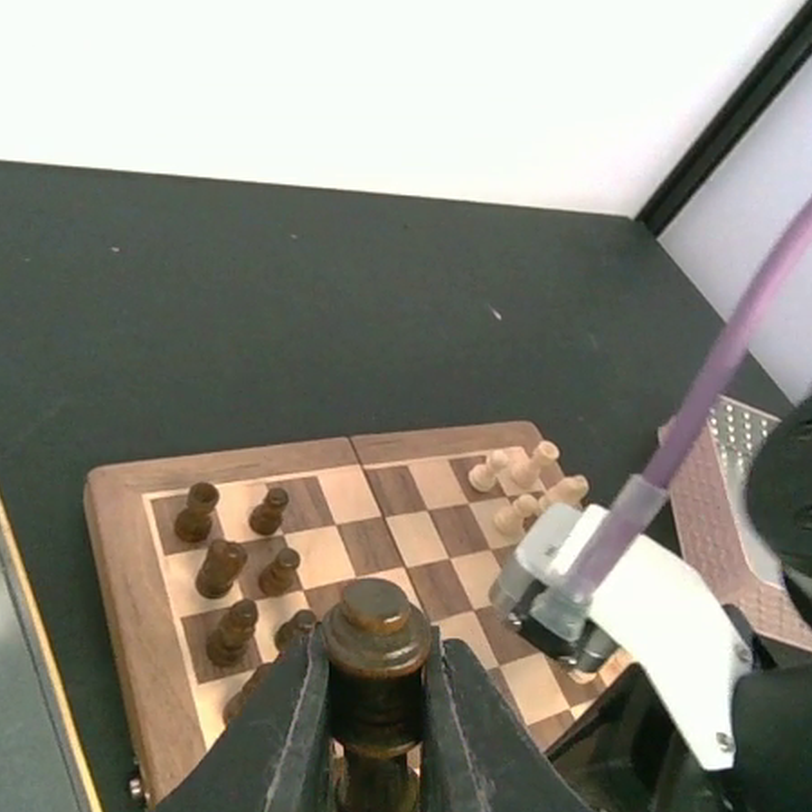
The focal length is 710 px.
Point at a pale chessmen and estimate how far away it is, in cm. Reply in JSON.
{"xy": [527, 471], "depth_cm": 43.4}
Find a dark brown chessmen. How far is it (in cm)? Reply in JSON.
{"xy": [225, 557], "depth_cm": 29.7}
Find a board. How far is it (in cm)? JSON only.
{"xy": [382, 507], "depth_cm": 38.8}
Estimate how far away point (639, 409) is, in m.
0.582
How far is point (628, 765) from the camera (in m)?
0.201
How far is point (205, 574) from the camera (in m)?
0.309
